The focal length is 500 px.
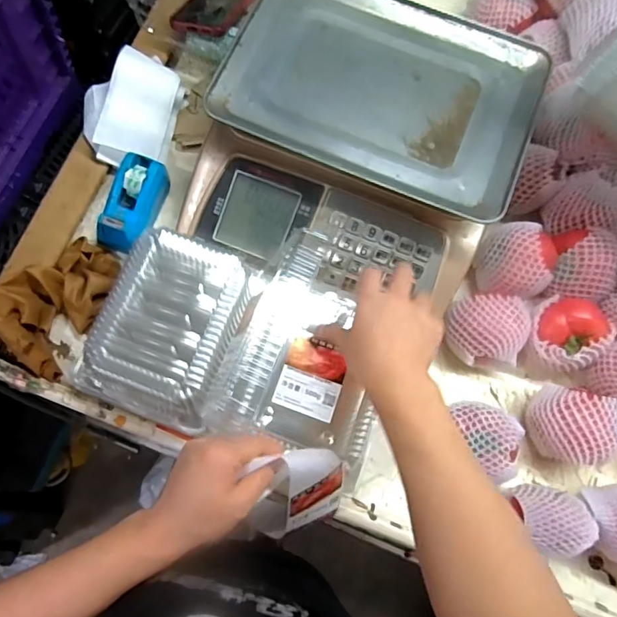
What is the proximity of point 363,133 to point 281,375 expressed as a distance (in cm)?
27.5

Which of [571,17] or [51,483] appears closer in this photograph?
[571,17]

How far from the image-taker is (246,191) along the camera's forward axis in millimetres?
568

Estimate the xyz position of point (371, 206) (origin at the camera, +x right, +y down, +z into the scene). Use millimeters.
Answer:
(61, -108, 566)

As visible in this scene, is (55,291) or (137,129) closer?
(55,291)

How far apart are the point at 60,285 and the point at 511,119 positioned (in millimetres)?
525

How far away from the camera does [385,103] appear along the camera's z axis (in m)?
0.574

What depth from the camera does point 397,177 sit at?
55.8 cm

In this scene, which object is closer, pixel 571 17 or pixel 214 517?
pixel 214 517

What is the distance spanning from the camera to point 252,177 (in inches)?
22.26

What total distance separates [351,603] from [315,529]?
0.645 ft

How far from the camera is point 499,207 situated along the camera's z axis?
0.542 metres

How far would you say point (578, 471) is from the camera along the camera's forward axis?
608 mm

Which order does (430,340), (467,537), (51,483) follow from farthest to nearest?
1. (51,483)
2. (430,340)
3. (467,537)

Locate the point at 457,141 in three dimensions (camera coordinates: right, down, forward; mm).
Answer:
(150, -173, 576)

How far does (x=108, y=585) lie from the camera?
0.330m

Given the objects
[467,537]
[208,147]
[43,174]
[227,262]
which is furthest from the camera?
[43,174]

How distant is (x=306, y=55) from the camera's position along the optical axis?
22.72 inches

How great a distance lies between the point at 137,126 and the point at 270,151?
18.2cm

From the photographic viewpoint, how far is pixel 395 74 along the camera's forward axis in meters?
0.587

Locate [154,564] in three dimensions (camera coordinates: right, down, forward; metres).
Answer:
(-0.117, 0.195, 0.348)

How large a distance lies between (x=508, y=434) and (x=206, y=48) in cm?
57.3

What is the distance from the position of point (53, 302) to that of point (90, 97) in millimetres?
264
